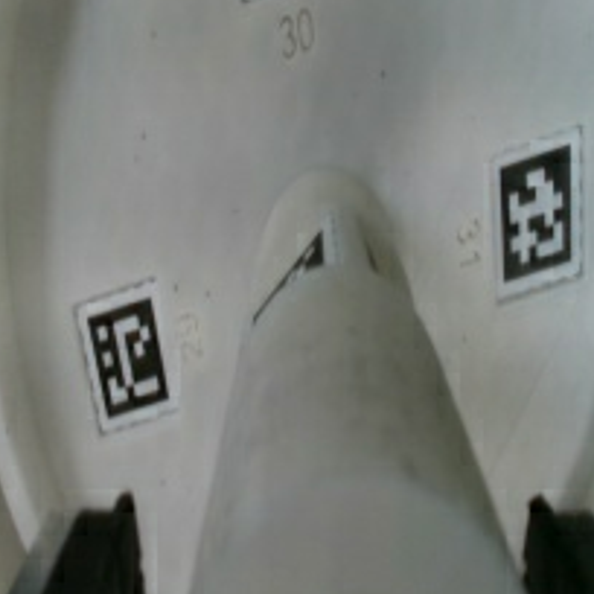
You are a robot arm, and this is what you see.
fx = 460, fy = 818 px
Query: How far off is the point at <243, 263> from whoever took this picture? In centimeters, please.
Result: About 13.8 cm.
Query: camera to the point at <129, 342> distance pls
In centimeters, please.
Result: About 14.3 cm.
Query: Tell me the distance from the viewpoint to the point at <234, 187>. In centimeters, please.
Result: About 13.3 cm.
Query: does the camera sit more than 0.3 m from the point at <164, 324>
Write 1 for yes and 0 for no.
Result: 0
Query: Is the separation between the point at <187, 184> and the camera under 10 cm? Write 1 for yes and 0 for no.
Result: 0
